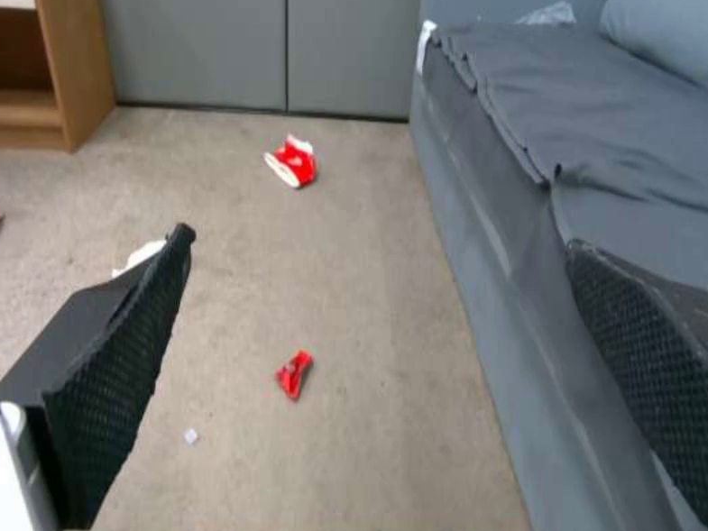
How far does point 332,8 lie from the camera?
1.31m

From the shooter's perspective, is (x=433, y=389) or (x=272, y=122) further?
(x=272, y=122)

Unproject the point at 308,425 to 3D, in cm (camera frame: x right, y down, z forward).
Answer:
(-6.1, 16.4, 59.9)

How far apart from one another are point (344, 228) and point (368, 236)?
5.7cm

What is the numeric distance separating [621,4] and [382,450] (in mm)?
884

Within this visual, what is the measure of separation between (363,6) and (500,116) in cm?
87.5

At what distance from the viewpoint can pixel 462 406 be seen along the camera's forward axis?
0.64 m

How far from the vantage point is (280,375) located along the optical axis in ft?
2.13

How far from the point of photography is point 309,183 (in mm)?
1106

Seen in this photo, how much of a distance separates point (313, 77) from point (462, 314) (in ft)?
2.83

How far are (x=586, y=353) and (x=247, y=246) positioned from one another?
68.3 centimetres

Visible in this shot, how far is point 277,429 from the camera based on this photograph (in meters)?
0.59

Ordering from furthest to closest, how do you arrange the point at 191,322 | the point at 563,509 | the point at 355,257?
the point at 355,257
the point at 191,322
the point at 563,509

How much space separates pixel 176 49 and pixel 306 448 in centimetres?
114.7

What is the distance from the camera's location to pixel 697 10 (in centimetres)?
73.7

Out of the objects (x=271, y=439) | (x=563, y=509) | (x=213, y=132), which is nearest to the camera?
(x=563, y=509)

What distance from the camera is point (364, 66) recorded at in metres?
1.38

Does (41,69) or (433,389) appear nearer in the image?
(433,389)

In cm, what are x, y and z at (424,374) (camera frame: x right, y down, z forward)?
(10.8, 12.7, 67.6)

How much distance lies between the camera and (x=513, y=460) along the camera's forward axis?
559 millimetres

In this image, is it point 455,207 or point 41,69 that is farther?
point 41,69

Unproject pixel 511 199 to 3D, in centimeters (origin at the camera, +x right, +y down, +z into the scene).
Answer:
(18.3, -5.7, 51.1)

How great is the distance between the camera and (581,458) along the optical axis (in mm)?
376
